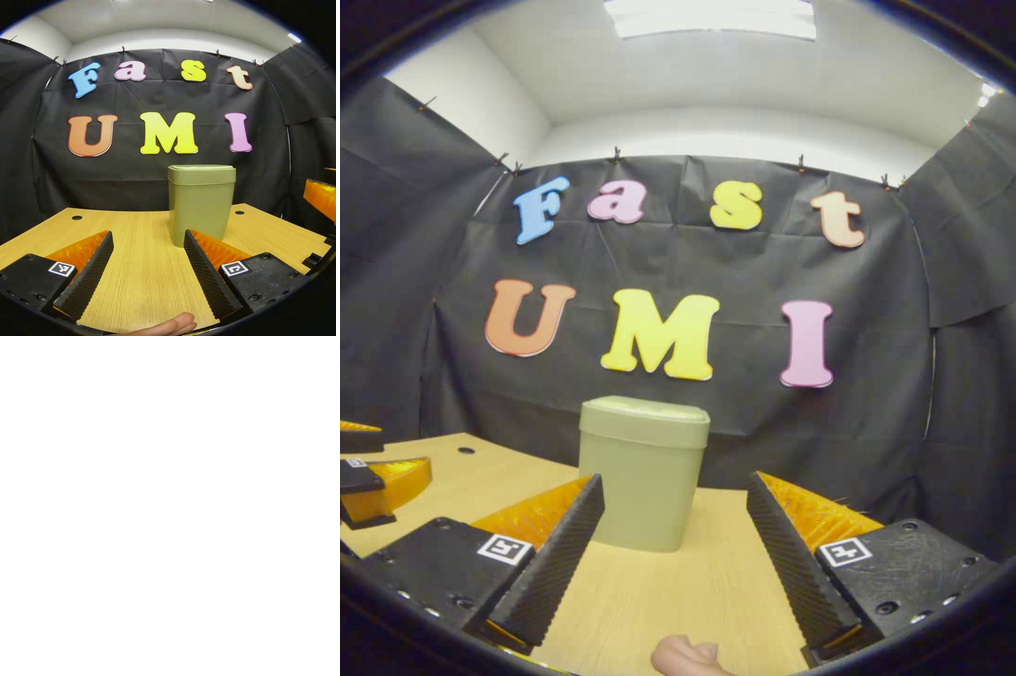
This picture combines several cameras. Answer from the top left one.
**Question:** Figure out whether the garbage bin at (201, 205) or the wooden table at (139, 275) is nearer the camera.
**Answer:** The wooden table.

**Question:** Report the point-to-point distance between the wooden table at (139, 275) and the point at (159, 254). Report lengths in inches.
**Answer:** Approximately 4.2 in.

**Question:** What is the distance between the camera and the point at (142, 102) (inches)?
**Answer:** Approximately 32.6 in.

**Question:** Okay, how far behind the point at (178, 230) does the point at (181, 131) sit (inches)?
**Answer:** Approximately 18.4 in.

